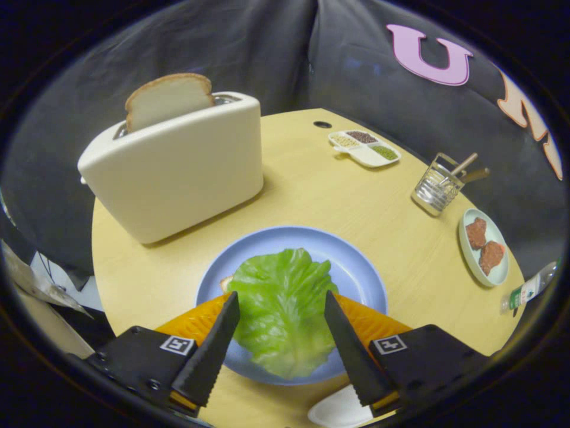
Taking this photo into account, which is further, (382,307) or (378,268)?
(378,268)

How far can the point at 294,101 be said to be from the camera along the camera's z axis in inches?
27.08

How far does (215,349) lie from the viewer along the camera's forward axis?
7.2cm

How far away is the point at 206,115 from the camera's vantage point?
6.05 inches

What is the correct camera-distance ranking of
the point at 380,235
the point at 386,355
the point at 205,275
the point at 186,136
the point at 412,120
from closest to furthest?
the point at 386,355 → the point at 186,136 → the point at 205,275 → the point at 380,235 → the point at 412,120

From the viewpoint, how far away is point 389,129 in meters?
0.528

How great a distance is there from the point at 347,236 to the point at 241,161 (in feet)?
0.616

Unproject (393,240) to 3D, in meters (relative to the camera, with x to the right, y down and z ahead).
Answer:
(0.170, 0.046, 0.269)

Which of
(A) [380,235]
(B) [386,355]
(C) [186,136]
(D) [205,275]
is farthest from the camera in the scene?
(A) [380,235]

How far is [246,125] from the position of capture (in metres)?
0.190

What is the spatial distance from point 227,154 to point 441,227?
388 mm

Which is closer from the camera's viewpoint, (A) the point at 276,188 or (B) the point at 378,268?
(B) the point at 378,268

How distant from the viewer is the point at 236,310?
0.421 ft

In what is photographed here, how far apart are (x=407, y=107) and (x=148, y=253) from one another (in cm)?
74.8

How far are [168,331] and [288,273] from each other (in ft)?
0.356

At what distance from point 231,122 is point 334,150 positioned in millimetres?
304

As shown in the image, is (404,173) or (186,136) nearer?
(186,136)

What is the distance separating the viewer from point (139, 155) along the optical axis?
0.136 metres

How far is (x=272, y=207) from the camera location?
0.985 ft

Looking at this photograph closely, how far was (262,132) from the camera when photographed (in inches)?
18.26

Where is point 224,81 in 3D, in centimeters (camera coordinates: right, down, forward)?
(-21.3, -53.8, 50.3)

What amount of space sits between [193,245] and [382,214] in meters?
0.300

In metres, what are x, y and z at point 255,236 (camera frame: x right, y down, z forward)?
(-0.033, 0.029, 0.217)
